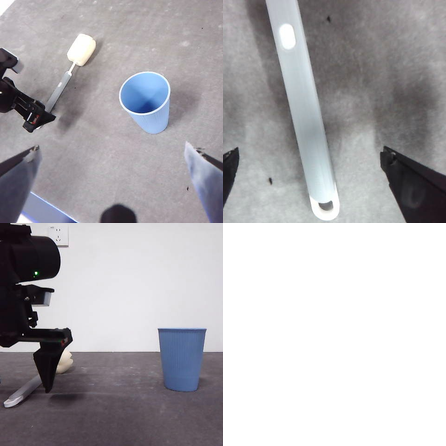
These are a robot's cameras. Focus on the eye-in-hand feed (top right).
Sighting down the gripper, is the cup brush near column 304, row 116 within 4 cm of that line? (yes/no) Yes
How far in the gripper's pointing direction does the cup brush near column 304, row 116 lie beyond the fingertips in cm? 0.8
